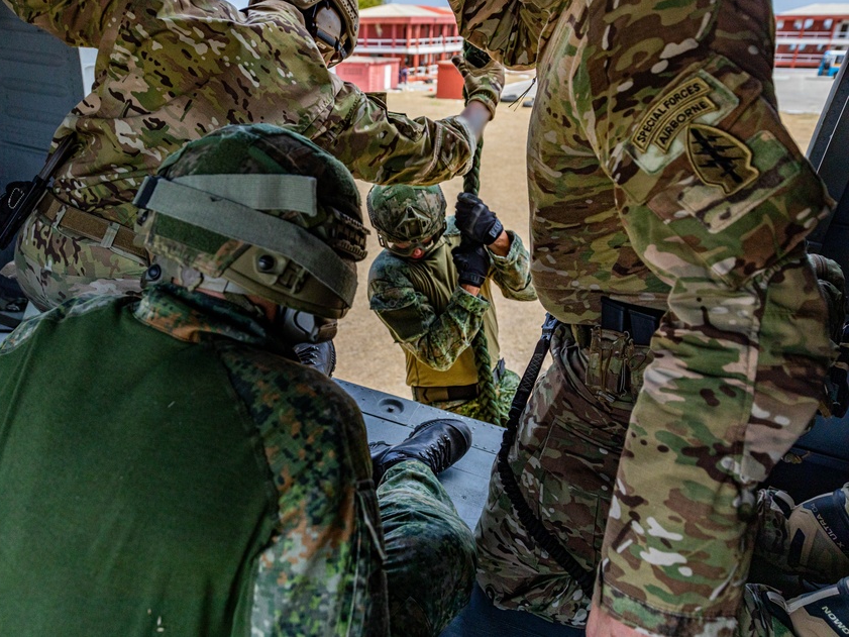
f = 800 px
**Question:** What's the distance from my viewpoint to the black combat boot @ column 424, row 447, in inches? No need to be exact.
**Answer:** 60

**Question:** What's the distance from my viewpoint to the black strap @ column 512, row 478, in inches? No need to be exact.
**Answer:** 47

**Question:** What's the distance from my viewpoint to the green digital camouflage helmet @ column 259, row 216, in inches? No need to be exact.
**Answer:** 36

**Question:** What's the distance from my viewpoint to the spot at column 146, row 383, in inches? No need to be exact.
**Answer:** 33

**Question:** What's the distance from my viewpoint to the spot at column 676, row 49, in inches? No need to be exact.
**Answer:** 32

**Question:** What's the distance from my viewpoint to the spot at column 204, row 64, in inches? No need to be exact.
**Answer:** 53

